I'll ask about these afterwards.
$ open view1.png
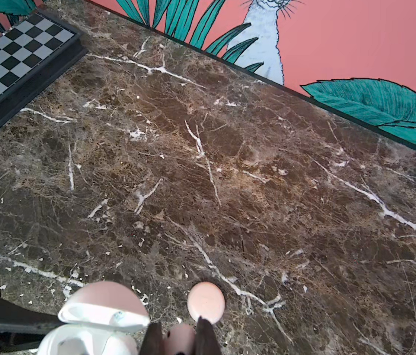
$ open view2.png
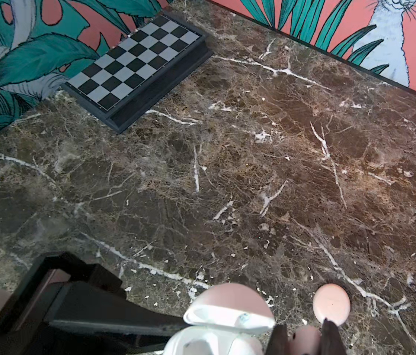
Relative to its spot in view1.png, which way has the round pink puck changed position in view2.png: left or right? right
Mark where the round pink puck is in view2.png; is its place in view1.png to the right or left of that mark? left
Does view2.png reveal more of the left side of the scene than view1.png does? yes
